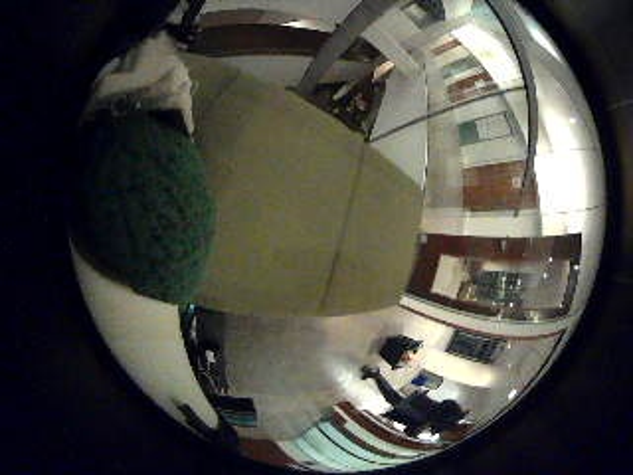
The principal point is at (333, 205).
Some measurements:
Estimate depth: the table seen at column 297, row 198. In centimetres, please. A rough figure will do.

Roughly 44 centimetres.

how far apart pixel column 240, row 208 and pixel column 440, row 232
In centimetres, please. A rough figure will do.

Estimated: 202 centimetres.

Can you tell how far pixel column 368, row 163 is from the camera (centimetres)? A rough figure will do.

It's roughly 61 centimetres from the lens.

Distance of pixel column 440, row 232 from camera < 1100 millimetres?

nope

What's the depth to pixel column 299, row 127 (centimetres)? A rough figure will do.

45 centimetres.

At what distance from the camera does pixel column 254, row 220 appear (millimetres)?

365 millimetres or so.

